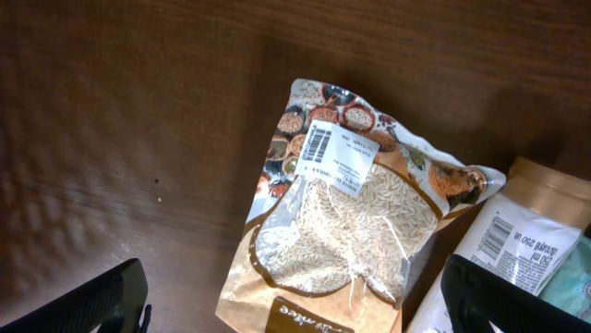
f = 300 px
1. With y measured upward from the image's bottom edge, is the y of the teal packet near (567, 290) greater than the y of the barcode near (495, 237)?
no
2. If the image were rotated 180 degrees, which side would the barcode near (495, 237) be on, left or right?
left
3. Treating the picture as a map oriented with north at the top, which is further south: the teal packet near (567, 290) or the barcode near (495, 237)?
the teal packet
